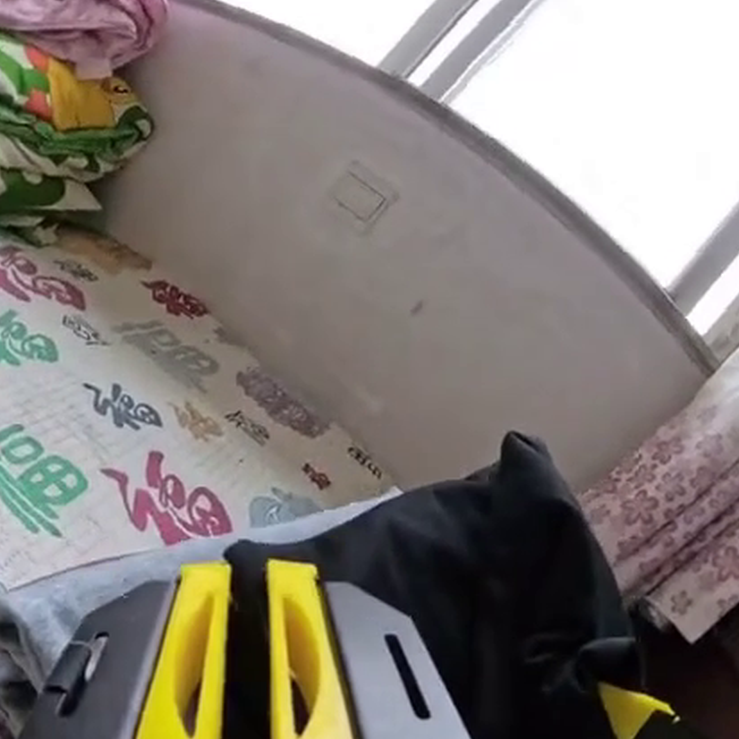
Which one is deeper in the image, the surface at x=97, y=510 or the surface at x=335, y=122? surface at x=335, y=122
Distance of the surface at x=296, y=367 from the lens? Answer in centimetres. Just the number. 95.8
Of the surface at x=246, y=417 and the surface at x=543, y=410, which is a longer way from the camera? surface at x=543, y=410
